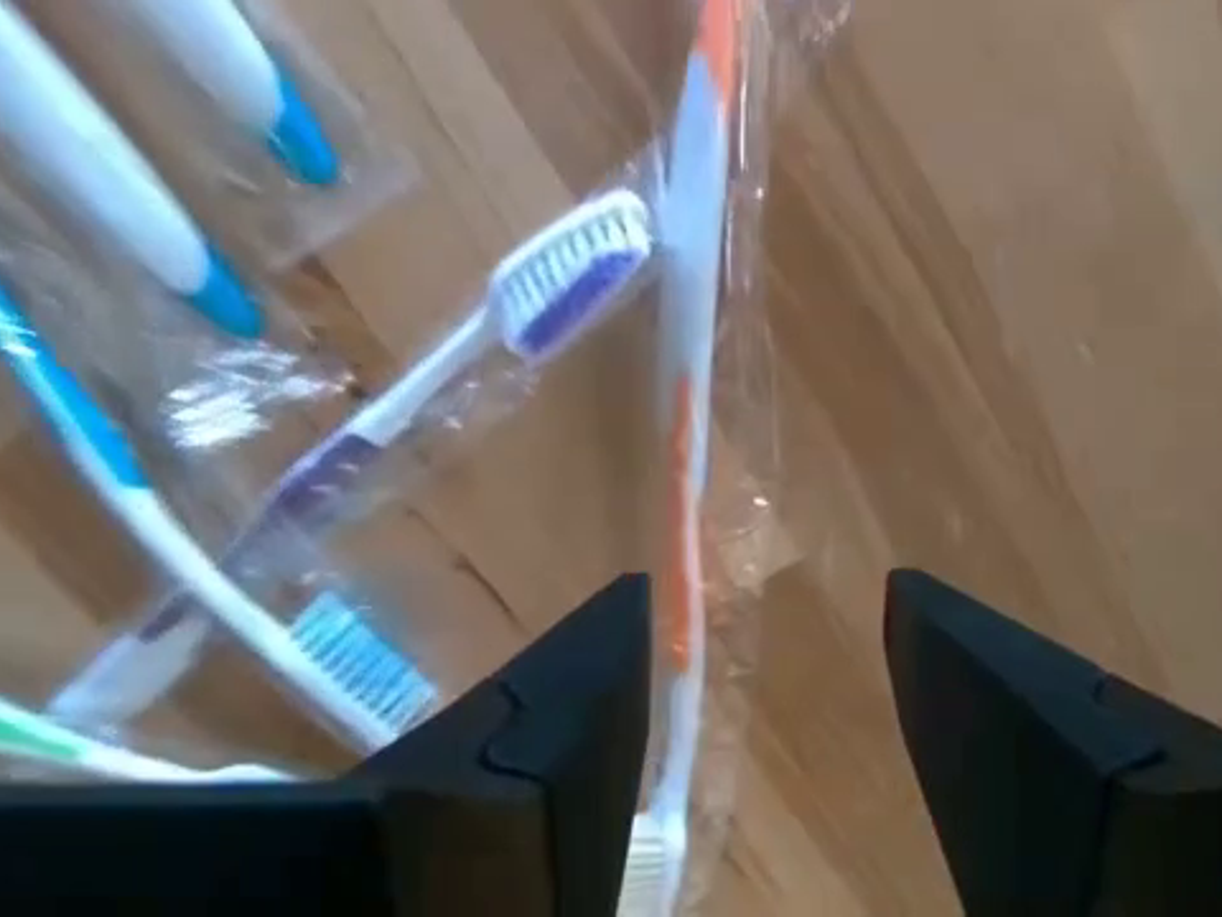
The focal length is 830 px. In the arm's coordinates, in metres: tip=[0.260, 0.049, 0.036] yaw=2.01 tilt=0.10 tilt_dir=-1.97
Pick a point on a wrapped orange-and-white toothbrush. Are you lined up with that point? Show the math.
Wrapped orange-and-white toothbrush: at (686, 406)
Going straight down, the gripper lands at: (778, 481)
Error right in the image ≈ -0.017 m
Error up in the image ≈ 0.015 m
Image right, in the arm's axes = (cos(yaw), sin(yaw)) = (cos(2.01), sin(2.01)) = (-0.425, 0.905)
Image up, in the arm's axes = (-sin(yaw), cos(yaw)) = (-0.905, -0.425)
Move = error right · image right + error up · image up = -0.017 · (-0.425, 0.905) + 0.015 · (-0.905, -0.425) = (-0.006, -0.022) m
New position = tip + move = (0.260, 0.049) + (-0.006, -0.022) = (0.254, 0.027) m
Distance to move = √((-0.006)² + (-0.022)²) = 0.023 m
Lined up (within 0.02 m)? 0.023 ≥ 0.02, so no
